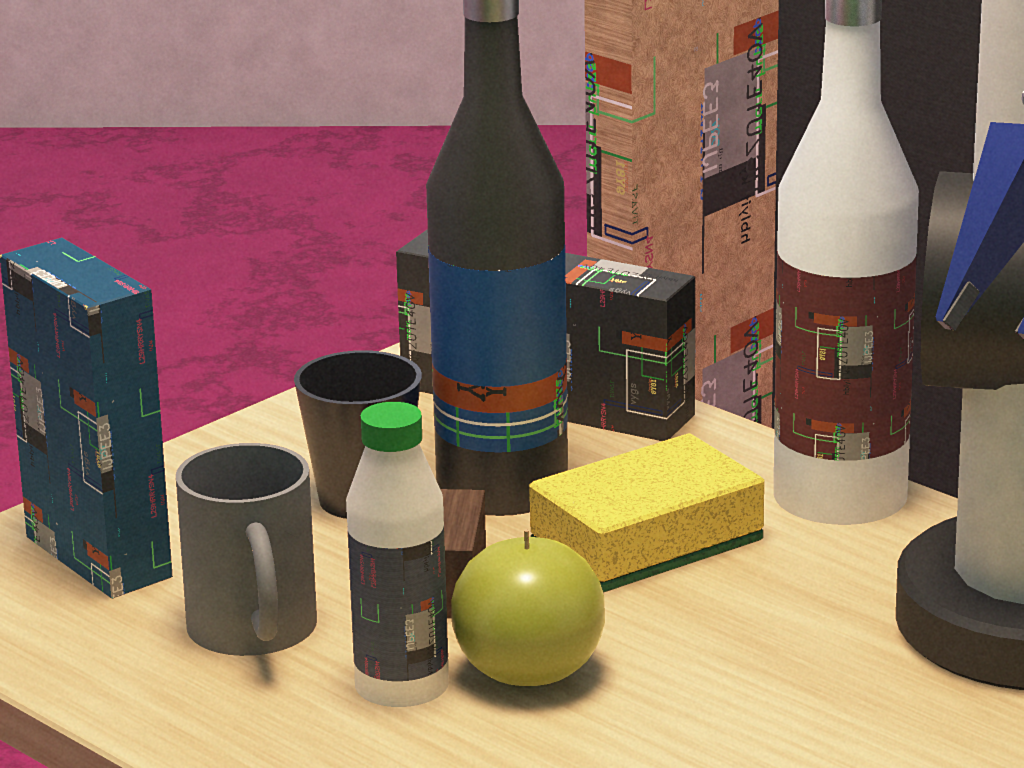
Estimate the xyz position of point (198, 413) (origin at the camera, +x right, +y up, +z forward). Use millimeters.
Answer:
(-410, -39, 4116)

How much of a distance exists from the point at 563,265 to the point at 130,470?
26.6 cm

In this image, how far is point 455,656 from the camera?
64.37 inches

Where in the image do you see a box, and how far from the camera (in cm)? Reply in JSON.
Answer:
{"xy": [87, 415], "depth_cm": 165.9}

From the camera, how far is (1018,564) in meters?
1.594

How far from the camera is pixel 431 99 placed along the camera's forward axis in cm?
506.1

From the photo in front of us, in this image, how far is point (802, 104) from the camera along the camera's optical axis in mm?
2213

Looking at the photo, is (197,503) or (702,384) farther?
(702,384)

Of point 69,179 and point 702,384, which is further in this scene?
point 69,179

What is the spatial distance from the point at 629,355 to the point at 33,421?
356 mm

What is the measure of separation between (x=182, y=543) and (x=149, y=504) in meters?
0.063

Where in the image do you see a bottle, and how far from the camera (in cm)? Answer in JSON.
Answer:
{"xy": [845, 293], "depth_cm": 170.0}

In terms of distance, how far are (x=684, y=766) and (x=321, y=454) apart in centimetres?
33.2

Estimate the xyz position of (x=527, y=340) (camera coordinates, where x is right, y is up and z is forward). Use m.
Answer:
(0.009, 0.024, 1.736)

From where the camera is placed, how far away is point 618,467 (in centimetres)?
174.4

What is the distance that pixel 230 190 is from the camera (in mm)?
4838

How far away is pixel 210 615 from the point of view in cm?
163.6

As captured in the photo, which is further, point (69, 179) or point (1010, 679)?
point (69, 179)

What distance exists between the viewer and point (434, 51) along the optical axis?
5.026 meters
